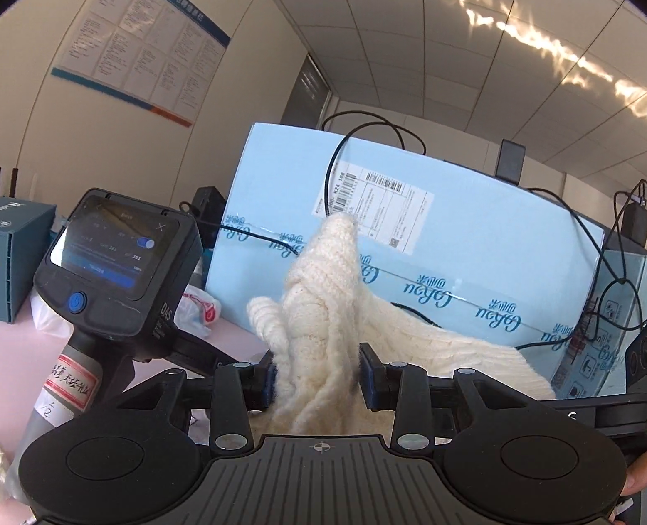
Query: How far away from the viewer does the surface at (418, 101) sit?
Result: 3294 millimetres.
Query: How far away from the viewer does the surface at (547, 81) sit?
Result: 1742 millimetres.
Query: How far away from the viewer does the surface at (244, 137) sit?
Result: 2514 millimetres.
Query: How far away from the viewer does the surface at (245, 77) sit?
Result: 2166 millimetres.
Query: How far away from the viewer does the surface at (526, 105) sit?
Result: 2273 millimetres.
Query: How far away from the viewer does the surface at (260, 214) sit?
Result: 389 millimetres.
